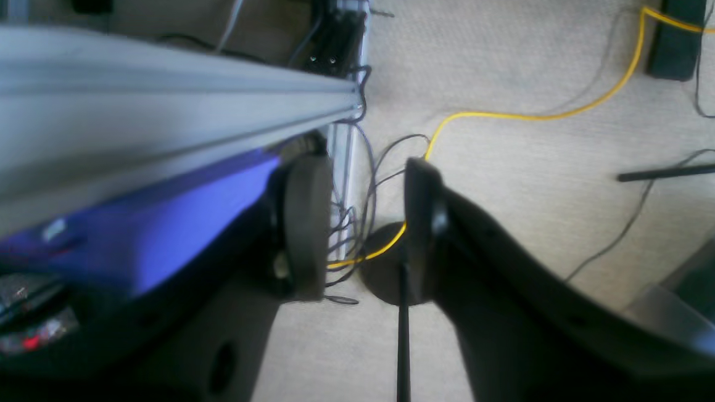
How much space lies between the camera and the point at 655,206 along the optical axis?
404 mm

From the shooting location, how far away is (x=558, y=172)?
0.407 metres

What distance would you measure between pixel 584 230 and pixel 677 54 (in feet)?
0.709

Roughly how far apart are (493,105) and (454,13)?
0.111m

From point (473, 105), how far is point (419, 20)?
0.114 metres

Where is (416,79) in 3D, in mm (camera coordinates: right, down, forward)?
(69, -144, 396)

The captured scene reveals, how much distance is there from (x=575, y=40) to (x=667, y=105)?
13.0cm

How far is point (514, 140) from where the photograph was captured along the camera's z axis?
1.323ft

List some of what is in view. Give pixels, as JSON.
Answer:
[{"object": "yellow cable", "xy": [524, 115]}]

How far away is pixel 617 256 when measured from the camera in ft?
1.406

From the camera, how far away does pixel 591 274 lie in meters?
0.441

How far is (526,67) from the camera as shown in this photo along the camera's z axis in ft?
1.237

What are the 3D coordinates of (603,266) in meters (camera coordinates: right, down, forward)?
(0.323, 0.086, 0.436)

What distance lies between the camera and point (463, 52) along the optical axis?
15.00 inches

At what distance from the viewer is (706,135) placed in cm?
37.3
